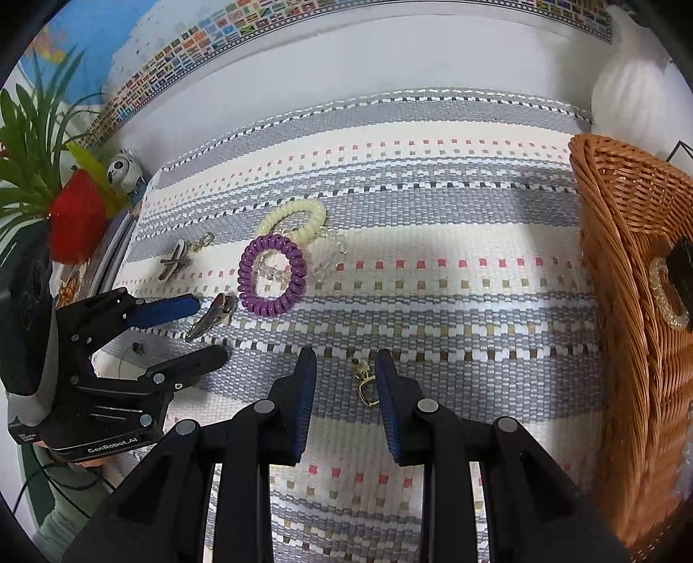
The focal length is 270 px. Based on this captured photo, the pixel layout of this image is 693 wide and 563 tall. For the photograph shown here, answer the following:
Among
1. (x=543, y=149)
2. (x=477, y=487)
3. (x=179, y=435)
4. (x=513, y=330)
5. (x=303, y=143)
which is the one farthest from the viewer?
(x=303, y=143)

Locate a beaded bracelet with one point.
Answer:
(667, 295)

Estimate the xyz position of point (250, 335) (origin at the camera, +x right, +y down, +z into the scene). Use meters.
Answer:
(-0.064, 0.032, 0.168)

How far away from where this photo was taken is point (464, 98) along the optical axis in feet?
0.669

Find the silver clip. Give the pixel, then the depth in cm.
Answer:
(212, 316), 18.0 cm

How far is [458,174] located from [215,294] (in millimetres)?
211

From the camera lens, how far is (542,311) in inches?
4.78

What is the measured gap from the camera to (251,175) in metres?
0.247

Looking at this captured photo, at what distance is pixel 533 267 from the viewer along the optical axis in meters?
0.133

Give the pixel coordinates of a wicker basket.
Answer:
(628, 303)

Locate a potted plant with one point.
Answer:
(43, 173)

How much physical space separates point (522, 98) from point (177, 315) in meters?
0.397

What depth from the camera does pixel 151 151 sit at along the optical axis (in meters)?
0.333

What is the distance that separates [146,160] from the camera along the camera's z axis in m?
0.350

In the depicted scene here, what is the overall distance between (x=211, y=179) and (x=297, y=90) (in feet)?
0.487

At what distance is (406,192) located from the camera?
184 millimetres

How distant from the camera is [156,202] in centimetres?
29.9

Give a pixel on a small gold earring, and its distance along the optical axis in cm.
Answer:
[364,380], 13.6 cm

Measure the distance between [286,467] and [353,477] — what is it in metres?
0.040

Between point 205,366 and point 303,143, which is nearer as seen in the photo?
point 205,366

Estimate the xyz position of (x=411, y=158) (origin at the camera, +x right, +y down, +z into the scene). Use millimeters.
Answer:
(54, -107, 196)

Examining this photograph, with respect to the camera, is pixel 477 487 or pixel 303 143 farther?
pixel 303 143
